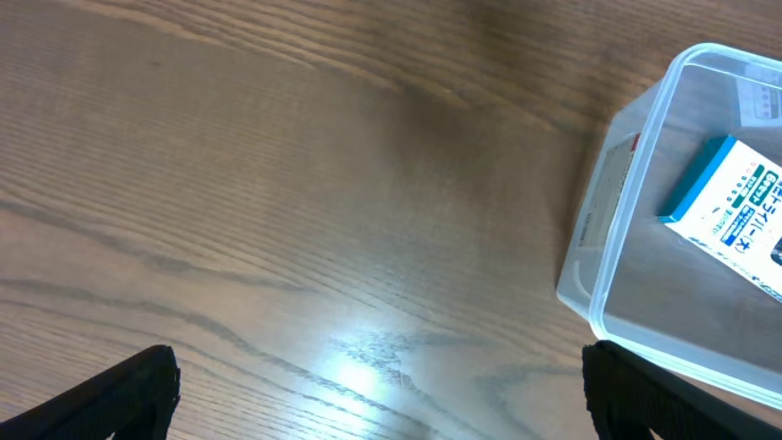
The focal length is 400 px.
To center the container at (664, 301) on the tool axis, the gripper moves 22 cm to the right and 12 cm down.
